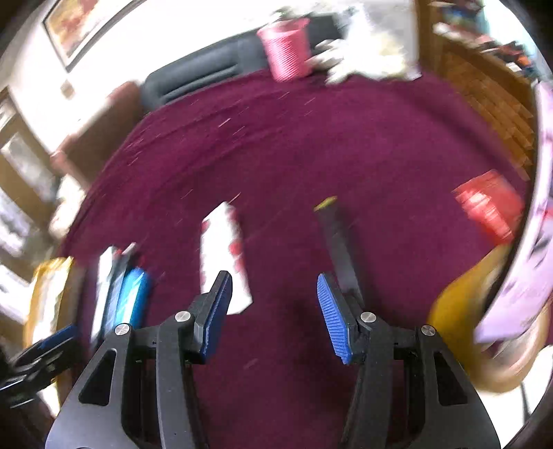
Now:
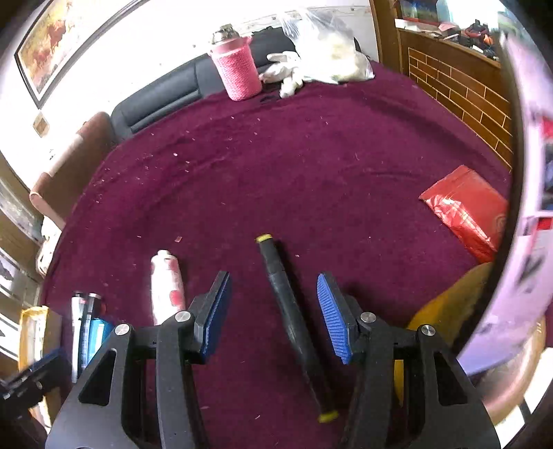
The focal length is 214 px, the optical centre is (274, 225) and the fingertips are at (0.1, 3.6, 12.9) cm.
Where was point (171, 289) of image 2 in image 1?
[231, 240]
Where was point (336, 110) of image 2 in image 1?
[383, 104]
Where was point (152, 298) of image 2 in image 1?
[201, 255]
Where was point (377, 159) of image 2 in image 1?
[419, 152]
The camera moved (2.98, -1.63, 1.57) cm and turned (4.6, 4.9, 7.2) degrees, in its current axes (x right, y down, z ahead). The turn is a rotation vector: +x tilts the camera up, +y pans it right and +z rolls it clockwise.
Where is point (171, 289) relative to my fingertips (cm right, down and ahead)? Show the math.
Same point in image 1: (231, 240)
Lens distortion: too large to triangulate
Depth by eye ≈ 16.5 cm
Right of the camera ≈ -8.9 cm
Down from the camera ≈ 5.6 cm
From the fingertips = (right, down, depth) - fingertips = (-8.9, 5.6, 16.5) - (0.1, 3.6, 12.9) = (-9.0, 2.0, 3.6) cm
Between the fingers? no
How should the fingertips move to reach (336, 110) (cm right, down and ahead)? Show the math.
Same point in image 1: (383, 104)
Lens distortion: too large to triangulate
Depth by eye ≈ 27.3 cm
Right of the camera ≈ 9.2 cm
Down from the camera ≈ -17.0 cm
From the fingertips = (right, down, depth) - fingertips = (9.2, -17.0, 27.3) - (0.1, 3.6, 12.9) = (9.1, -20.6, 14.4) cm
Between the fingers? no
